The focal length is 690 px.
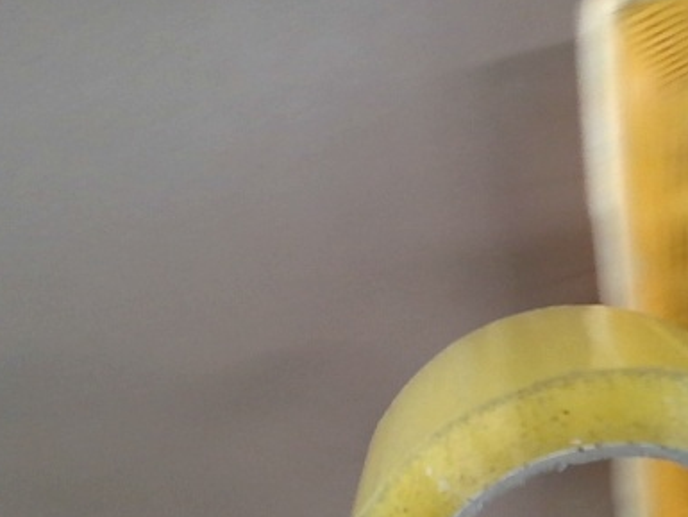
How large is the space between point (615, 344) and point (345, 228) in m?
0.222

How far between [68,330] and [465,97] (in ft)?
0.777

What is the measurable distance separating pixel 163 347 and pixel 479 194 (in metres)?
0.181

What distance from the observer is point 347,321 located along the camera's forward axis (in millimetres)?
347

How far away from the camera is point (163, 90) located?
350 mm

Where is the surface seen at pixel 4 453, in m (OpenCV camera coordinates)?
(-0.188, 0.109, 0.403)

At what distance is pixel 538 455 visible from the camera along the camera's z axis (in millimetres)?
118

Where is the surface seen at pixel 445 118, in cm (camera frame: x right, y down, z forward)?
(4.7, -6.4, 32.0)

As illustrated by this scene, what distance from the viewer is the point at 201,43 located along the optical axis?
342mm

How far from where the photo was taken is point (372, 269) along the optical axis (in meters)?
0.340

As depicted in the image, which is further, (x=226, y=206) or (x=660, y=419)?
(x=226, y=206)

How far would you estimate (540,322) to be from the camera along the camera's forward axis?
0.148m

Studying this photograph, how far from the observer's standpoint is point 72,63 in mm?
358

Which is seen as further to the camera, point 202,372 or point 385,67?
point 202,372

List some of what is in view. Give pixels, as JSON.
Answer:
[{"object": "tape", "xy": [620, 514]}]

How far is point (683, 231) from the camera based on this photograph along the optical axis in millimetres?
299

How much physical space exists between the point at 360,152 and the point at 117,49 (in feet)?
0.411

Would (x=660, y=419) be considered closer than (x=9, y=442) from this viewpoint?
Yes
